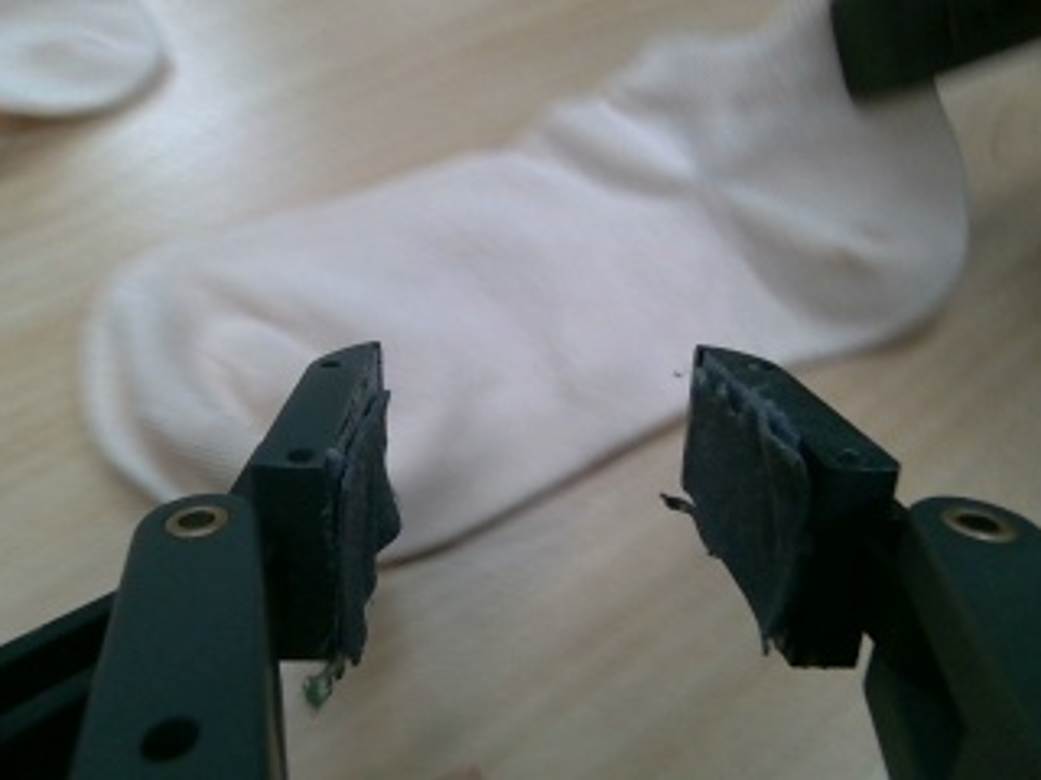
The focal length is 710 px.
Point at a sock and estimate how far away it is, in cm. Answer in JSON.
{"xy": [714, 206], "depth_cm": 17.1}
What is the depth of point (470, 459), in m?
0.135
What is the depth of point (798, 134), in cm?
16.2
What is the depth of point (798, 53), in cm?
15.5
